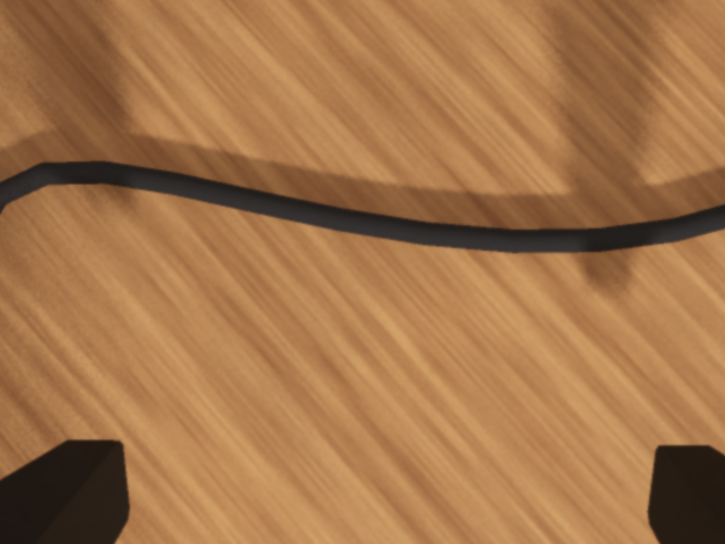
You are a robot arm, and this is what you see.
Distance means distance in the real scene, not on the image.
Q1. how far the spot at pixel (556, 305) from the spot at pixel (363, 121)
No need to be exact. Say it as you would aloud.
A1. Forty-nine millimetres

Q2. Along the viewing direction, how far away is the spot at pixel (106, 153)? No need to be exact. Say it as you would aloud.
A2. One hundred thirty-five millimetres

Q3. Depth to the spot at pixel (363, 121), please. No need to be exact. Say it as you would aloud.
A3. One hundred twenty-eight millimetres

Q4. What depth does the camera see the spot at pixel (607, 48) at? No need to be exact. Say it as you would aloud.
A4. One hundred twenty-three millimetres

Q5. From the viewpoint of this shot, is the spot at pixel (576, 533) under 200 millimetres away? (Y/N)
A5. Y

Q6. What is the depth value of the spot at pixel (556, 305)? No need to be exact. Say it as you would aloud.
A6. One hundred twenty-two millimetres

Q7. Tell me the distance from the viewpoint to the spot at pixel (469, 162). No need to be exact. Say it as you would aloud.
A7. One hundred twenty-five millimetres

